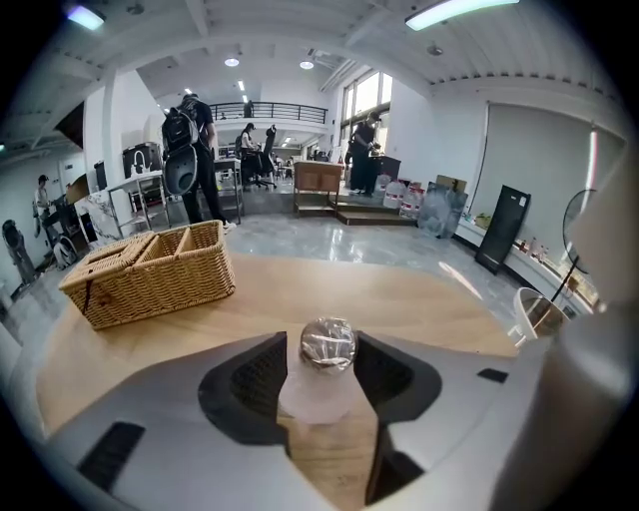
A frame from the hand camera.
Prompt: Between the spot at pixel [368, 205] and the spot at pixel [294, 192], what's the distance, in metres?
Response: Approx. 1.287 metres.

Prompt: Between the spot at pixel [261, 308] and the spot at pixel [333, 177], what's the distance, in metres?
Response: Approx. 2.078 metres.

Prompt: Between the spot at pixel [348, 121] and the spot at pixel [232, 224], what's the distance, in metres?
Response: Approx. 6.556 metres.

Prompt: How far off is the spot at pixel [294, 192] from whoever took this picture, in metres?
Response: Approx. 2.250 metres.

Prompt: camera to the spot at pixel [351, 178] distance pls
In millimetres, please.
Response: Approx. 3136 millimetres.

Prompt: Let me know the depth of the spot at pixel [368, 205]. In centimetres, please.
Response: Approx. 247.9 centimetres.

